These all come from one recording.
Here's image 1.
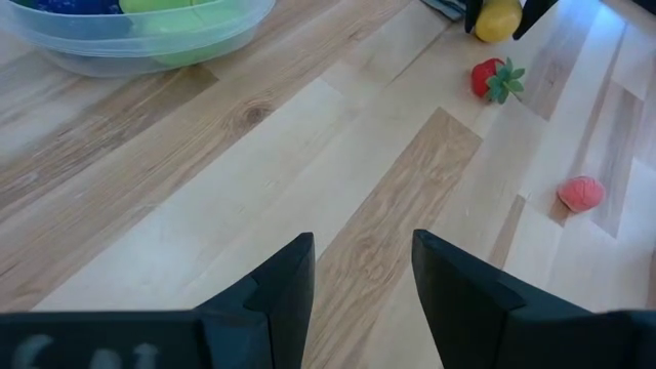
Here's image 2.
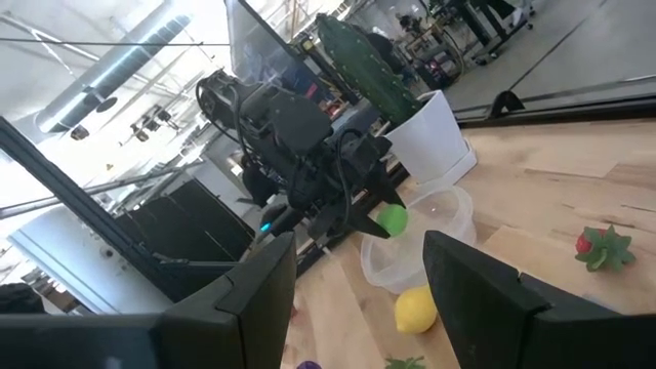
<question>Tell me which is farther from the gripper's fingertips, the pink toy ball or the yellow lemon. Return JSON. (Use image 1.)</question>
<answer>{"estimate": "yellow lemon"}</answer>
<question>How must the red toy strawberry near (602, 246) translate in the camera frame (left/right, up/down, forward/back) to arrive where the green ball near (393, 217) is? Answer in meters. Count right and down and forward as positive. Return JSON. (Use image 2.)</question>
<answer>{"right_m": -0.125, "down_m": -0.004, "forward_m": 0.214}</answer>
